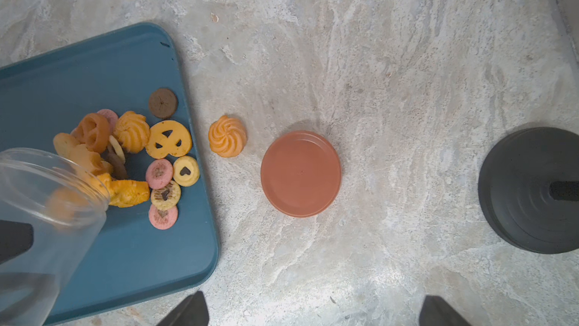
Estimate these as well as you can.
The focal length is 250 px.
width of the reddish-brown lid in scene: 0.082m
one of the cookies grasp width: 0.045m
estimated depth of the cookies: 0.269m
